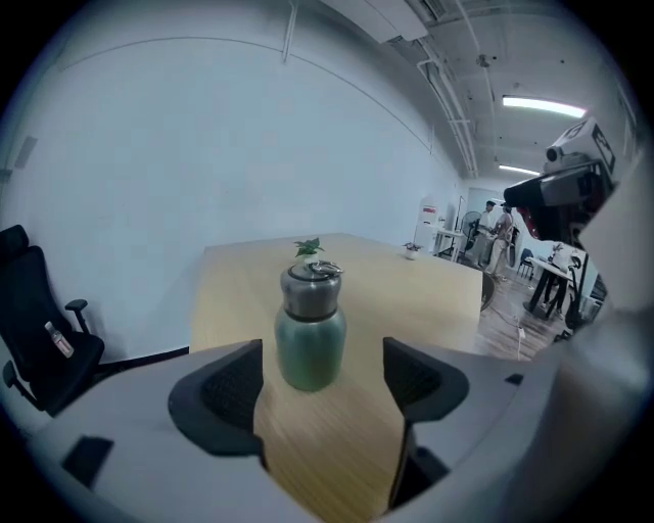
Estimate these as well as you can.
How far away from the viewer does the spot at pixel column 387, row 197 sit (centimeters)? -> The camera is 174.4cm from the spot at pixel column 387, row 197.
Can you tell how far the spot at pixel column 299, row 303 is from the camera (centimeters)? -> The camera is 13.5cm from the spot at pixel column 299, row 303.
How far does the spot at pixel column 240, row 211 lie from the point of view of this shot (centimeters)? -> Looks like 88.8cm.
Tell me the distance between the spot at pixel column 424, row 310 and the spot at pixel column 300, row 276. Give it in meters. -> About 0.360m.
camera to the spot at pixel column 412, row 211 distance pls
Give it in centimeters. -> The spot at pixel column 412, row 211 sits about 222.0cm away.
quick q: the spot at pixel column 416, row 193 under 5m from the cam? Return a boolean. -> true
